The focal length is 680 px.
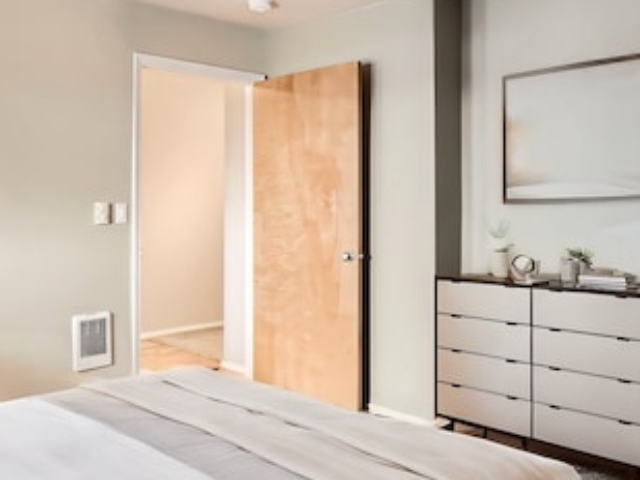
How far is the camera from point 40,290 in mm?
3812

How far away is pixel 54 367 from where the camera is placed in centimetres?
388

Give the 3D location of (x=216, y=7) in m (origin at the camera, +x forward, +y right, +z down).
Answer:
(4.33, -0.67, -1.51)

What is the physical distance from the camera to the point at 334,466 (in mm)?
1872

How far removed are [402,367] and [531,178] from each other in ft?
4.47

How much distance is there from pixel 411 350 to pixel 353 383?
44 cm

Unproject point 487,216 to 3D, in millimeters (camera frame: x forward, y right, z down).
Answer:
(4248, 996, -148)

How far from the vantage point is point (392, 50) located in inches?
169

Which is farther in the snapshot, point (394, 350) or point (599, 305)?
point (394, 350)

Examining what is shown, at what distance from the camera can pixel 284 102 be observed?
4703mm

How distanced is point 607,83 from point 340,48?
5.49ft

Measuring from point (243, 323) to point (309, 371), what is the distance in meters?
0.95

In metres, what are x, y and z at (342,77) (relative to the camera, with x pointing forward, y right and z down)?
(4.35, 0.14, -1.03)

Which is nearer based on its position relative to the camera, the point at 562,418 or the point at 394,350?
the point at 562,418

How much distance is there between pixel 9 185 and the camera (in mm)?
3658

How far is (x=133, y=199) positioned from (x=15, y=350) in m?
1.14

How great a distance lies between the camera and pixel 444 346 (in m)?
3.96

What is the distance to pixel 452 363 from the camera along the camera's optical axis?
393 cm

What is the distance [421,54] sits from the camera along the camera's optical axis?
414 cm

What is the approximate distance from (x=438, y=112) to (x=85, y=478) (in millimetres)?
3025
